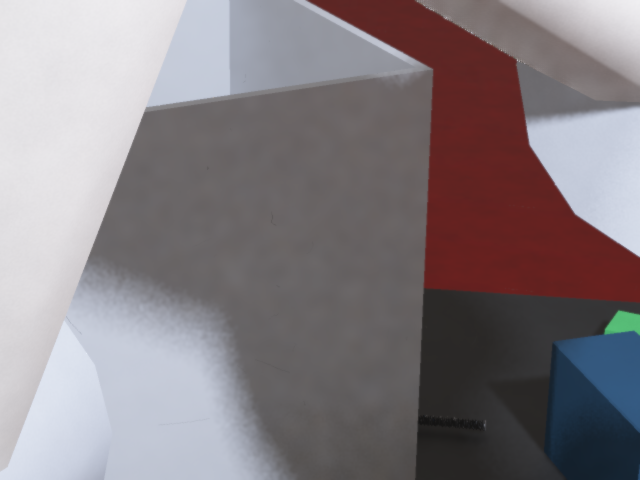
Operator: Which is further into the scene, pixel (106, 326) or pixel (585, 234)?
Robot: Pixel (585, 234).
Operator: is the camera less than 20 centimeters away from pixel (617, 178)
Write 1 for yes and 0 for no.
Robot: 0
Operator: Checking: how far is pixel (425, 398) from my camera right now?
Robot: About 89.1 centimeters.
Operator: Could you estimate how far pixel (254, 299) is from the camera?
Robot: About 69.8 centimeters.
Operator: In terms of distance from the camera, by what margin does pixel (379, 358) exceed pixel (55, 254)?
Robot: About 30.9 centimeters.
Operator: Distance, pixel (254, 299) to pixel (617, 178)?
Robot: About 25.3 centimeters.
Operator: Pixel (55, 254) to pixel (425, 398), how far?
Robot: About 48.3 centimeters.
